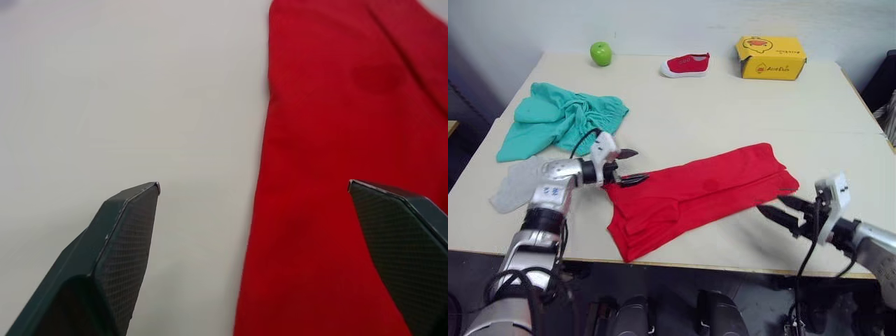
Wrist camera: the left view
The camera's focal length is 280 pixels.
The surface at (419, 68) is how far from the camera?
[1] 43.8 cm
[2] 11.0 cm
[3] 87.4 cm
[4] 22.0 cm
[4] 22.0 cm
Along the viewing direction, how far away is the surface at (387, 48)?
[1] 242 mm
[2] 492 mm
[1] 242 mm
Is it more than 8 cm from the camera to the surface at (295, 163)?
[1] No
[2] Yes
[2] Yes
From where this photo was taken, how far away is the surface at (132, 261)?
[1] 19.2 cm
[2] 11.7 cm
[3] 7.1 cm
[3] 7.1 cm
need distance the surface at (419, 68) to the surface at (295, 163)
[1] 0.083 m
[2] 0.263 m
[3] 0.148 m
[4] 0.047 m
[3] 0.148 m
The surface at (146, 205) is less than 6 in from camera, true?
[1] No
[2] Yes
[2] Yes
